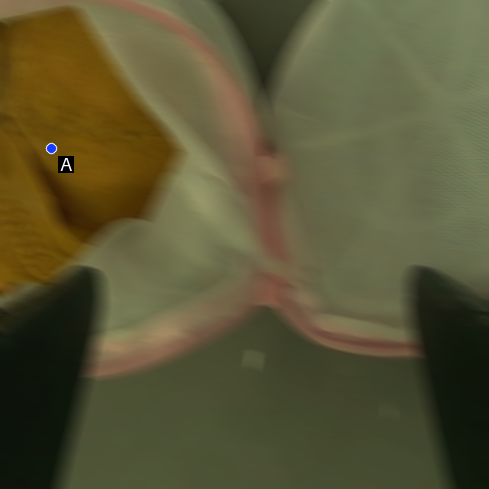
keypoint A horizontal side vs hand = Left.
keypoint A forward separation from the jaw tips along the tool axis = 0.075 m.
